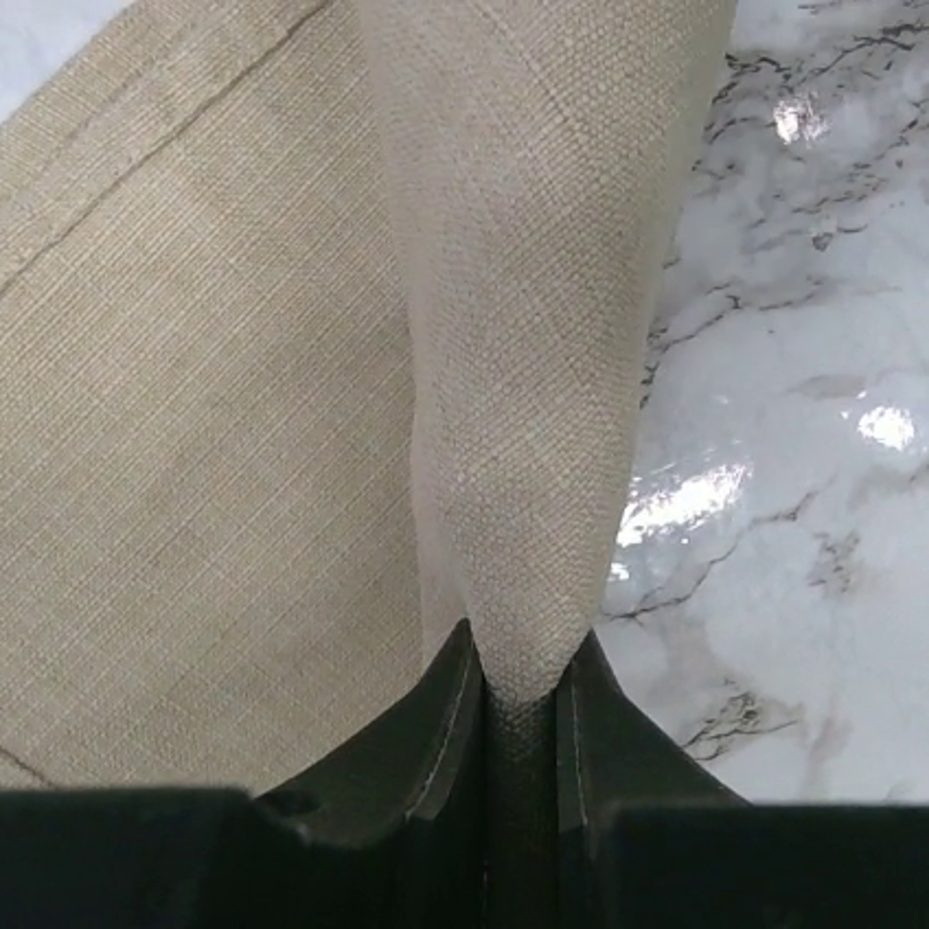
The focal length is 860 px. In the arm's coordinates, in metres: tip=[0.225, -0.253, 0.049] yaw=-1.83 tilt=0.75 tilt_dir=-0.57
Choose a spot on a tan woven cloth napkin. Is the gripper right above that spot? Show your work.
Tan woven cloth napkin: at (281, 239)
Going straight down, the gripper lands at: (491, 598)
Gap right in the image ~ -0.039 m
Gap up in the image ~ 0.071 m
Image right, in the arm's axes = (cos(yaw), sin(yaw)) = (cos(-1.83), sin(-1.83)) = (-0.256, -0.967)
Image up, in the arm's axes = (-sin(yaw), cos(yaw)) = (0.967, -0.256)
Move = gap right * image right + gap up * image up = -0.039 * (-0.256, -0.967) + 0.071 * (0.967, -0.256) = (0.079, 0.020) m
Goal = tip + move = (0.225, -0.253) + (0.079, 0.020) = (0.304, -0.233) m
Distance to move = sqrt(0.079**2 + 0.020**2) = 0.081 m
Lined up (within 0.02 m)? 0.081 >= 0.02, so no
